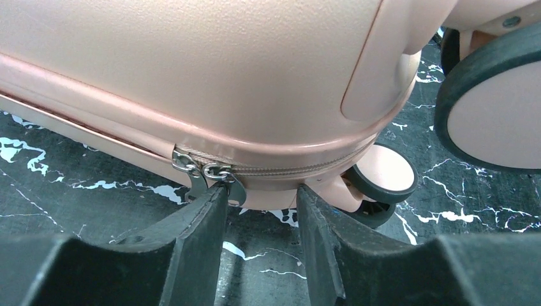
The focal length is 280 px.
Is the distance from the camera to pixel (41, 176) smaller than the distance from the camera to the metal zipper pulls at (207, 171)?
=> no
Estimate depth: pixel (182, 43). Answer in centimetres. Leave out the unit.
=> 8.9
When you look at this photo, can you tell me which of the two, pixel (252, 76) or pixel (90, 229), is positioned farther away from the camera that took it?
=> pixel (90, 229)
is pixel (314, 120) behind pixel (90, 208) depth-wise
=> no
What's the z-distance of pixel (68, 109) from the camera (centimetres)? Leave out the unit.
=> 13.6
